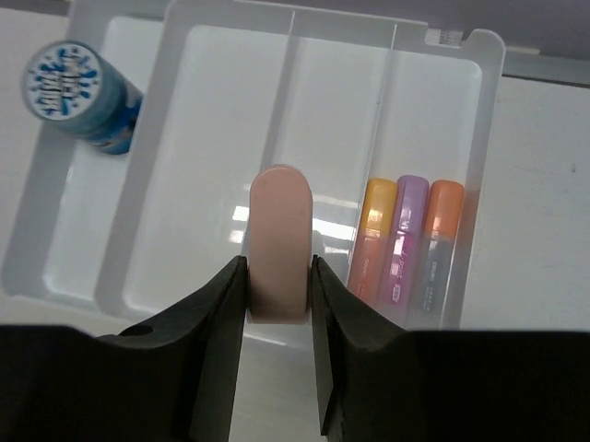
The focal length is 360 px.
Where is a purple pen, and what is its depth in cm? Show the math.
Position in the image: (402, 252)
Opposite edges: (387, 247), (419, 252)
Span in the image = sqrt((419 - 387)^2 + (252 - 247)^2) = 32 px
Physical span: about 2.4 cm
Distance = focal length * physical span / span in the image = 360 * 2.4 / 32 = 27.0 cm
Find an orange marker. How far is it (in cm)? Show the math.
Position in the image: (380, 195)
Opposite edges: (357, 238), (387, 244)
Span in the image = sqrt((387 - 357)^2 + (244 - 238)^2) = 31 px
Physical span: about 2.3 cm
Distance = focal length * physical span / span in the image = 360 * 2.3 / 31 = 26.7 cm
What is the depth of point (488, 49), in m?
0.27
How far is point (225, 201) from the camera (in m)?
0.30
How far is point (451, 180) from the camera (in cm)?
28.5
